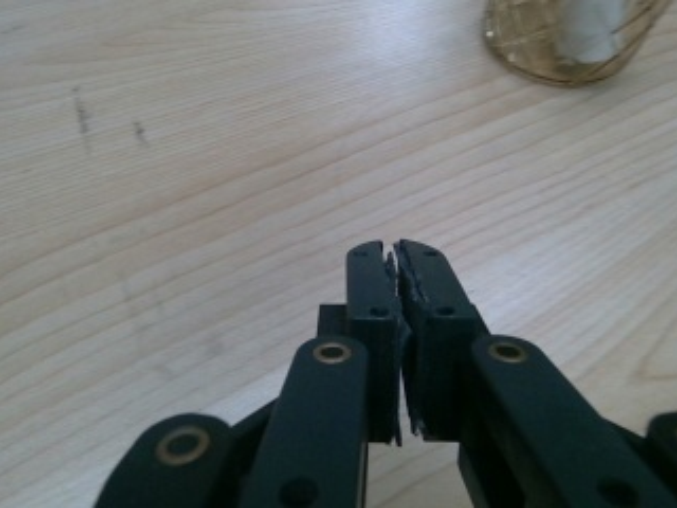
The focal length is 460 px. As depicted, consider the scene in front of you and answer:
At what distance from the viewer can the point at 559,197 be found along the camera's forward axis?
177 mm

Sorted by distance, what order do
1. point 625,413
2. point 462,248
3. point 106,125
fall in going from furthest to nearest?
point 106,125
point 462,248
point 625,413

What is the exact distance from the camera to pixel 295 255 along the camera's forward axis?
0.536ft

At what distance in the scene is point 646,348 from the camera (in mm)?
148

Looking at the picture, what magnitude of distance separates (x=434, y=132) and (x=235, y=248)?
0.096m

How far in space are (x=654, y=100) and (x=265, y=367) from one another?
0.205 m

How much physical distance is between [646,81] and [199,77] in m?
0.205

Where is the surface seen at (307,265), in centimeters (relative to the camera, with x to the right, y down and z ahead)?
(-1.1, 0.4, 16.1)

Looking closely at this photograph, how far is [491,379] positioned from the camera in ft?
0.215

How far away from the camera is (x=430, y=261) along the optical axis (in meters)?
0.095

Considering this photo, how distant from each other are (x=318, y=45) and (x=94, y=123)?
0.107m

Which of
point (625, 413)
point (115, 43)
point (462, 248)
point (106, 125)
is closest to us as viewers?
point (625, 413)

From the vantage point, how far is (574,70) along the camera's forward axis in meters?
0.201

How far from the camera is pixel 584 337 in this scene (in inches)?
5.88

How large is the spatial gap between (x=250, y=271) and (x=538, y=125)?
0.136m

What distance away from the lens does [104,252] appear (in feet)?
0.535

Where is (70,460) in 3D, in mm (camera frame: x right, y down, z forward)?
(-76, 59, 130)

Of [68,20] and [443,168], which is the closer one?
[443,168]

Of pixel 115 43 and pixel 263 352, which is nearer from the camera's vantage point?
pixel 263 352

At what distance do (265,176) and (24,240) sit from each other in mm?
90

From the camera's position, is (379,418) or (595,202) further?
(595,202)

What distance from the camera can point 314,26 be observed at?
22.7 centimetres

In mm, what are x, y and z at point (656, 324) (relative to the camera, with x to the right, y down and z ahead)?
(106, 24, 151)
